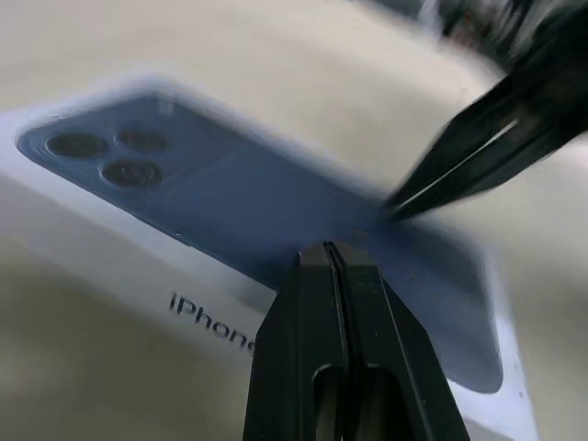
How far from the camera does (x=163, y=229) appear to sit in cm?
10.2

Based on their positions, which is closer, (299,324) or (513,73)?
(299,324)

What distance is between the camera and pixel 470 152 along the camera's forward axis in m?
0.13

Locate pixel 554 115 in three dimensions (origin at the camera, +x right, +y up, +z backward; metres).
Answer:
(0.091, 0.038, -0.125)

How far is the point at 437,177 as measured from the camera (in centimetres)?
13.4

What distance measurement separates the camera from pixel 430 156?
0.14 meters

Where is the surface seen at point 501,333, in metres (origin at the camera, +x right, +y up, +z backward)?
(0.077, -0.042, -0.133)

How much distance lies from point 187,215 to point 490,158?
10.8 cm

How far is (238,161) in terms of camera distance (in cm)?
14.6

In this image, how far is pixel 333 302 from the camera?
6.8cm

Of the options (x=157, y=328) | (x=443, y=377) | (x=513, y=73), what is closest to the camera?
(x=443, y=377)

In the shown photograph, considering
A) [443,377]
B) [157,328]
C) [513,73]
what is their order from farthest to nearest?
[513,73], [157,328], [443,377]

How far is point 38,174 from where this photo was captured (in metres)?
0.10

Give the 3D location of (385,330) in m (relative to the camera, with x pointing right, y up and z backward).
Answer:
(0.016, -0.019, -0.063)

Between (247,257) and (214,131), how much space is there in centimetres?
7.5

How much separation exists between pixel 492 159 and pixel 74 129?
0.488 ft

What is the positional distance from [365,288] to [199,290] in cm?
4.6

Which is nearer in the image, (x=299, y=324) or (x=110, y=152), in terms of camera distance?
(x=299, y=324)

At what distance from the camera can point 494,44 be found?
0.14 metres

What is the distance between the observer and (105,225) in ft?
0.33

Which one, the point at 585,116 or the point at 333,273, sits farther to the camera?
the point at 585,116

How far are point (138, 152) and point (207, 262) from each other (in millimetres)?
53
